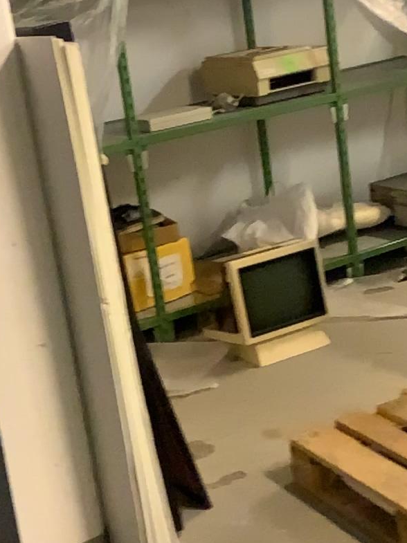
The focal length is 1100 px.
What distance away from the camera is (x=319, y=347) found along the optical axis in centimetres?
441

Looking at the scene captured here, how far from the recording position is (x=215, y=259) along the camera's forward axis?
15.2 ft

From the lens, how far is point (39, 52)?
254 centimetres

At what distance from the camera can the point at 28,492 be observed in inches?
110

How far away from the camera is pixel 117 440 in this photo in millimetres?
2768

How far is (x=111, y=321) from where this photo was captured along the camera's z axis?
2.67 meters

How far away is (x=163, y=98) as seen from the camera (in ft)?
15.7

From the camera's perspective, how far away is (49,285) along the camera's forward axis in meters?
2.71
